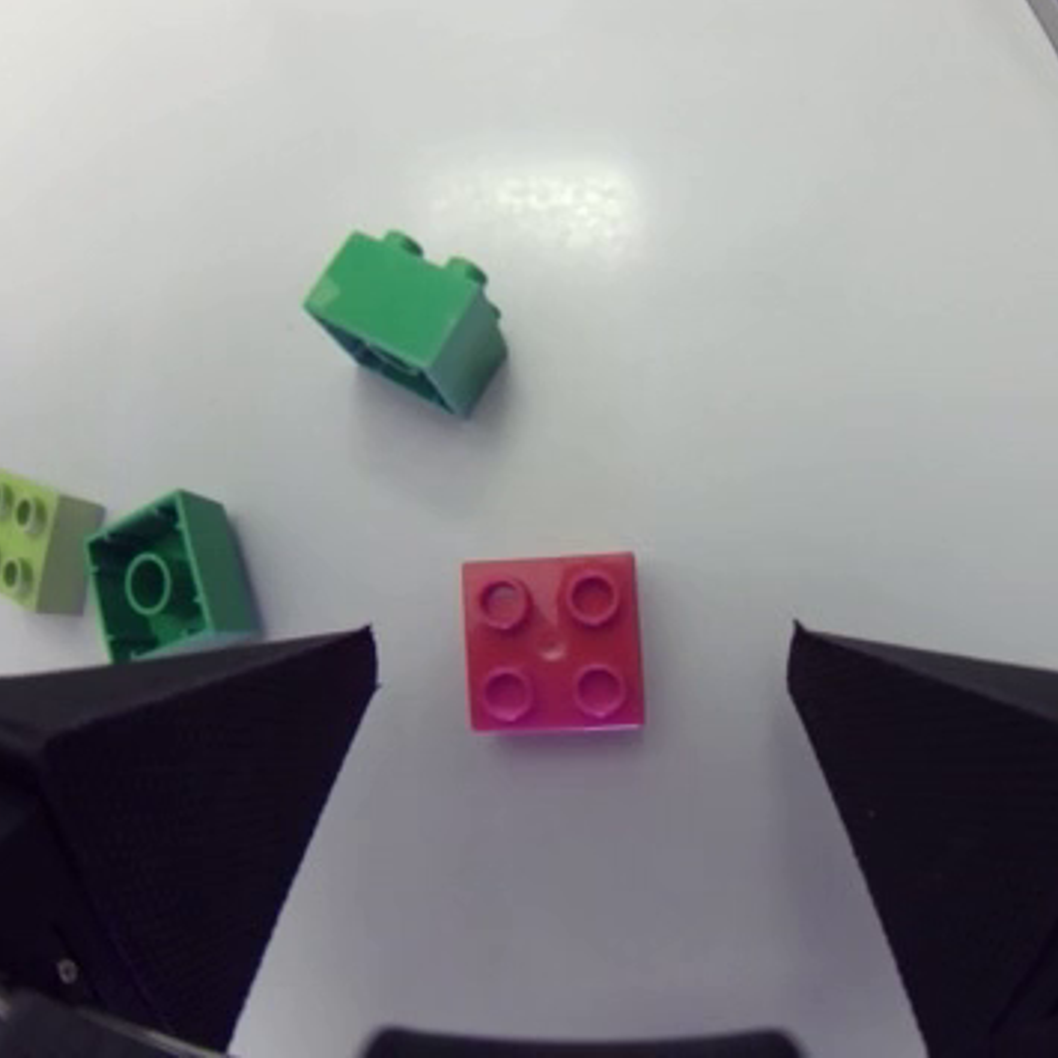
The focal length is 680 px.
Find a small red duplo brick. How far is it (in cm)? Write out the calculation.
Position in the image: (552, 609)
Endpoints: (547, 557), (558, 730)
Size in the image = √((558 - 547)² + (730 - 557)²) = 173 px
Actual size ≈ 3.1 cm
Depth = focal length × actual size / size in the image = 680 × 3.1 / 173 = 12.2 cm
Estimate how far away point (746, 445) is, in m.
0.143
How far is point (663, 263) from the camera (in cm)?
15.3
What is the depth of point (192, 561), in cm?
12.1
